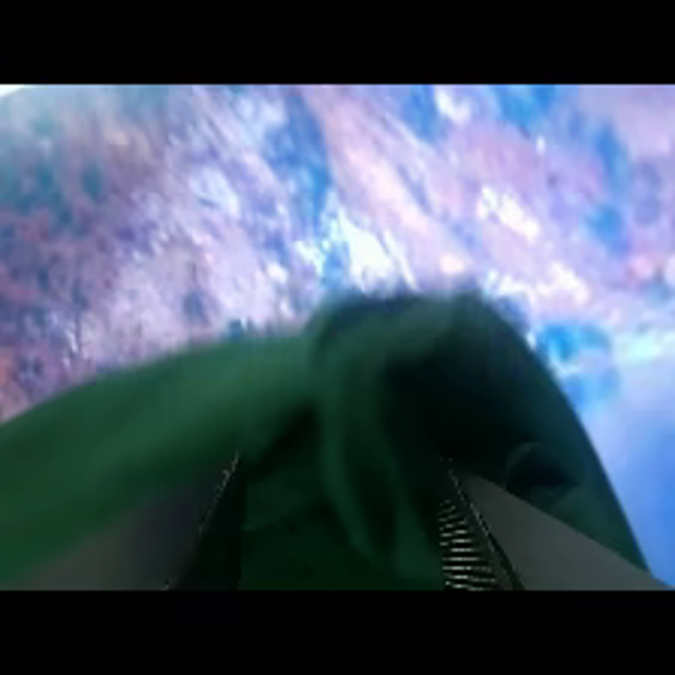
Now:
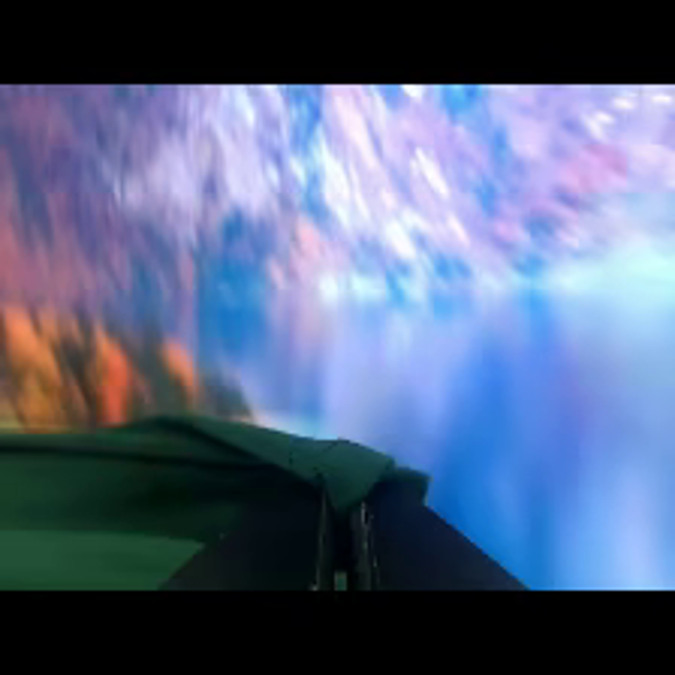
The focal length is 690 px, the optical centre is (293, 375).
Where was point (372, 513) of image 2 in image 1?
on the gripper
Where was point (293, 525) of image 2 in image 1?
on the gripper
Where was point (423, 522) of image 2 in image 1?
on the gripper
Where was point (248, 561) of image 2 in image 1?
on the gripper
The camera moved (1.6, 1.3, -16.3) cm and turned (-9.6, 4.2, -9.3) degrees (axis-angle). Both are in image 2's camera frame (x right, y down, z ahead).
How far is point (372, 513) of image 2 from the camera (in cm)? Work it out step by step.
Match in image 1: it moves with the camera, so can't triangulate
Depth ≈ 13.0 cm
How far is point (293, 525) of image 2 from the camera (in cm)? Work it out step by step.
Match in image 1: it moves with the camera, so can't triangulate
Depth ≈ 12.3 cm
